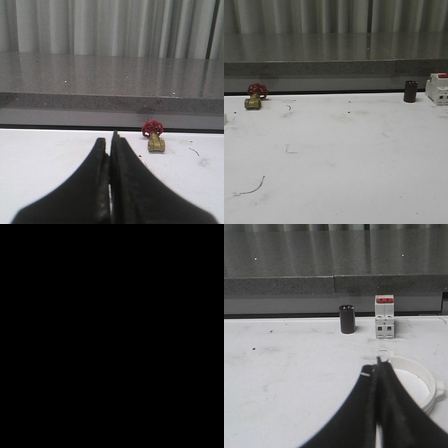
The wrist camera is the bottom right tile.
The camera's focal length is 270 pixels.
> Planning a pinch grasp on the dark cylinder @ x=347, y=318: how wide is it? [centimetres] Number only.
2.8
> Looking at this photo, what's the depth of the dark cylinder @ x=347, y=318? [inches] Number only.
20.3
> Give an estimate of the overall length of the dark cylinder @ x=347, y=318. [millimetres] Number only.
57
